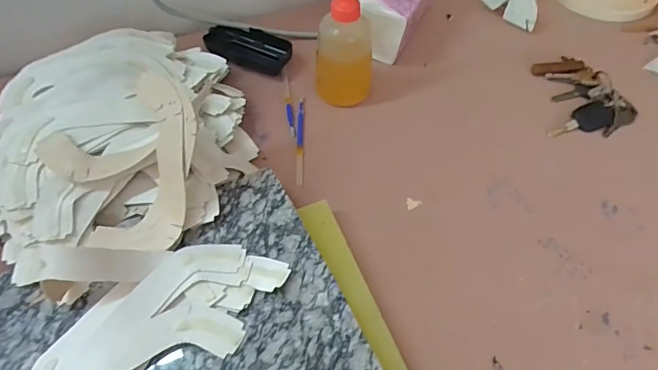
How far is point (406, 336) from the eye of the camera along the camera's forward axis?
1.196 feet

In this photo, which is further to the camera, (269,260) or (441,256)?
(441,256)

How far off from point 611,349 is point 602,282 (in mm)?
60

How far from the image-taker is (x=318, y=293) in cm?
35.8

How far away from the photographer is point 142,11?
0.635m

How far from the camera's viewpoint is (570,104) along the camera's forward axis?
0.512 meters

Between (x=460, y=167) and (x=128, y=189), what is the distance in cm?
32.7

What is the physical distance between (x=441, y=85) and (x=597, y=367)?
336 mm

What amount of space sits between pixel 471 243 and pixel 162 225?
0.280 m

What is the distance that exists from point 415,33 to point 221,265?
0.407 meters

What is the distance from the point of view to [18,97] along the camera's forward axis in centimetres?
44.2

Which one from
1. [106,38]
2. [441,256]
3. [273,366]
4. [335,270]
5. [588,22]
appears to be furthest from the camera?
[588,22]

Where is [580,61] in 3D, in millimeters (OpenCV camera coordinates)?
(309, -152, 551)

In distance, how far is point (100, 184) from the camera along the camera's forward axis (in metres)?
0.389

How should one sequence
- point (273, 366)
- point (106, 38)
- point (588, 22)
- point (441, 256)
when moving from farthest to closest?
point (588, 22), point (106, 38), point (441, 256), point (273, 366)

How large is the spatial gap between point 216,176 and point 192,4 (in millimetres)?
246

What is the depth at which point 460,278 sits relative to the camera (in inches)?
15.96

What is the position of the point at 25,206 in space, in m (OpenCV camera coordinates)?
(-0.248, 0.018, 0.366)

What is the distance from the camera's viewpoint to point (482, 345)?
368 millimetres

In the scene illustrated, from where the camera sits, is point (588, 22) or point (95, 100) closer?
point (95, 100)

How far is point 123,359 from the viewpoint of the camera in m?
0.320

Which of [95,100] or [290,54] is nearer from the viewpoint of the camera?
[95,100]

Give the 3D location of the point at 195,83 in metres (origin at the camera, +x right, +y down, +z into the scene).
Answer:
(-0.143, -0.109, 0.480)
